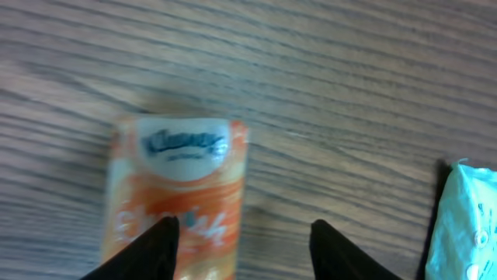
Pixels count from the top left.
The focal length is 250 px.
Query: Which do the jaws come closer to, the orange Kleenex tissue pack at (176,167) or the teal packet at (463,247)? Answer in a sentence.
Result: The orange Kleenex tissue pack, it's closer.
